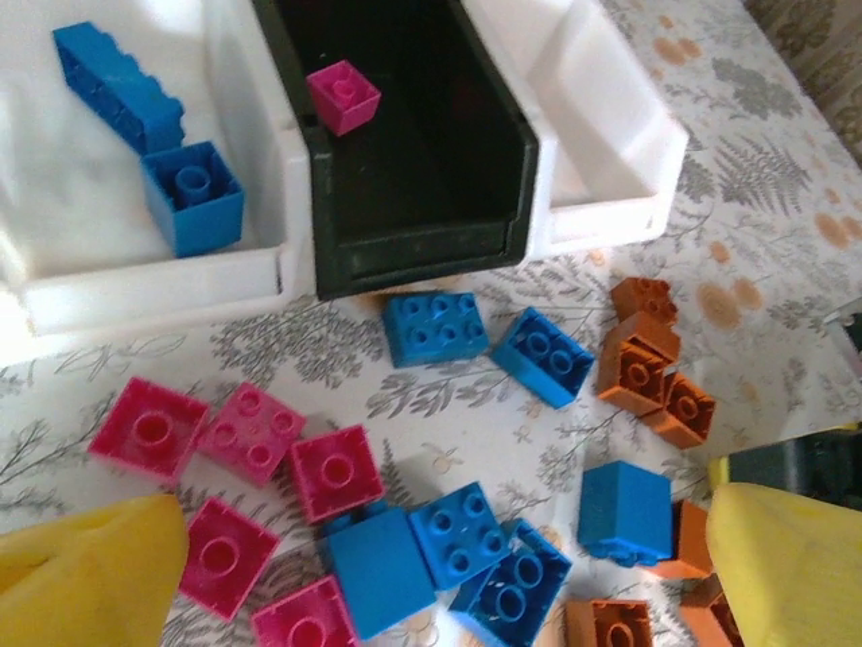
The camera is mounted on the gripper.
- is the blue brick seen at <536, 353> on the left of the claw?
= No
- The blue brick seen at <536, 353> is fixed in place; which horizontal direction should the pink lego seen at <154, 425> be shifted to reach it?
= right
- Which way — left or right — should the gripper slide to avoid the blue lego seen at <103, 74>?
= right
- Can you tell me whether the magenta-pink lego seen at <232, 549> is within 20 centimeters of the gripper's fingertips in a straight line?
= Yes
